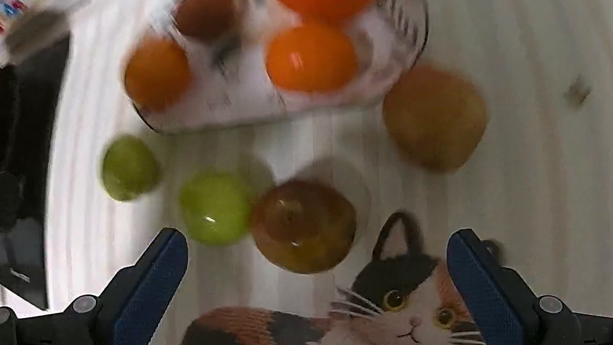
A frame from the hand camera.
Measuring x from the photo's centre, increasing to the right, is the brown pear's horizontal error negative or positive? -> positive
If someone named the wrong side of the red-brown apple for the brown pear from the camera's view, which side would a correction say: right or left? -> right
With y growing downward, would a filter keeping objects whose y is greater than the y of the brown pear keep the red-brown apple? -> yes
